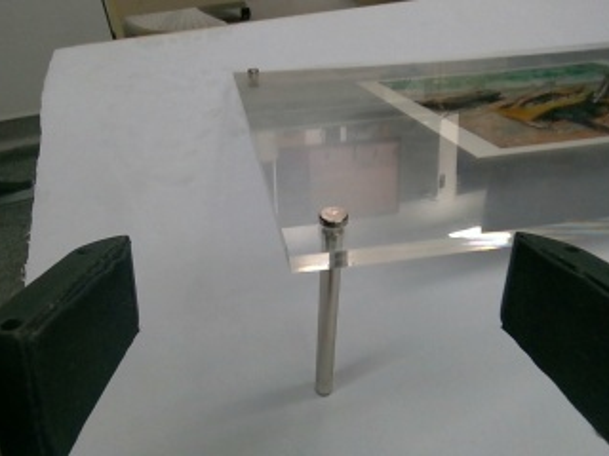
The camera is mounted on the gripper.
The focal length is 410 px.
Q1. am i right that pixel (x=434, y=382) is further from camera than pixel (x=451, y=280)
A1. nope

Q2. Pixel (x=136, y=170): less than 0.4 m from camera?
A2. yep

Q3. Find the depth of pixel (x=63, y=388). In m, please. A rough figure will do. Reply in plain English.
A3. Around 0.06 m.

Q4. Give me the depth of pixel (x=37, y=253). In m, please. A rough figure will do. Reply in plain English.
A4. Approximately 0.19 m.

